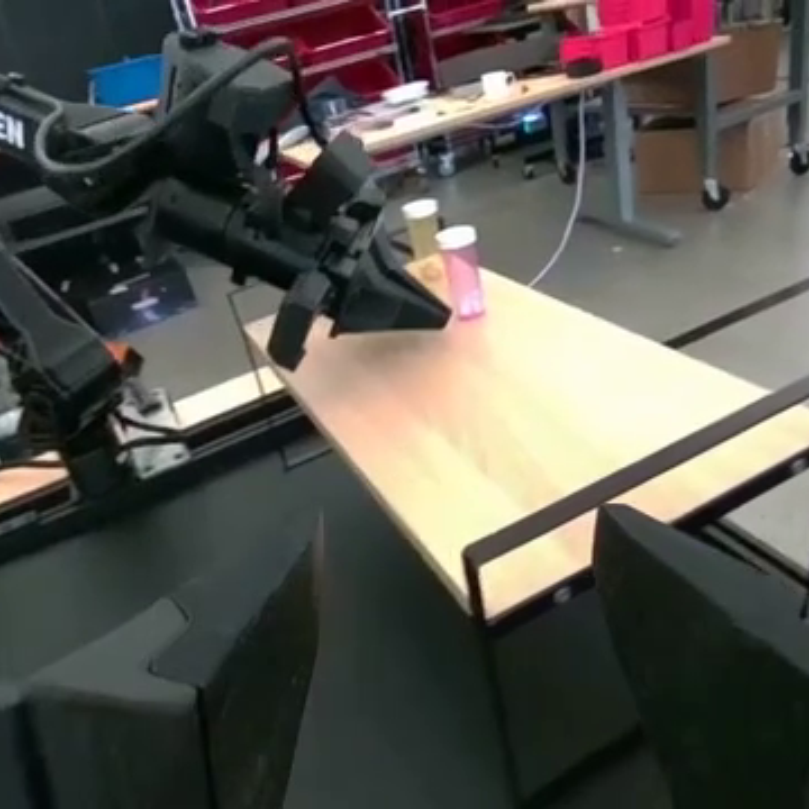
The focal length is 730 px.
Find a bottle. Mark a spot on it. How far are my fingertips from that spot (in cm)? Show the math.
Where the fingertips would meet: at (458, 533), depth ≈ 10.9 cm
Bottle: at (457, 239), depth ≈ 51.6 cm
Forward = object depth − fingertip depth = 51.6 − 10.9 = 40.7 cm
Right of the fingertips ≈ 3.9 cm
Down from the fingertips ≈ -13.9 cm
Distance = √(forward² + right² + down²) = √(40.7² + 3.9² + (-13.9)²) = 43.2 cm
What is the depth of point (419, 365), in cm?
47.9
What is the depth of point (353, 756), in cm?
40.9
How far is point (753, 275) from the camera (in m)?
2.686
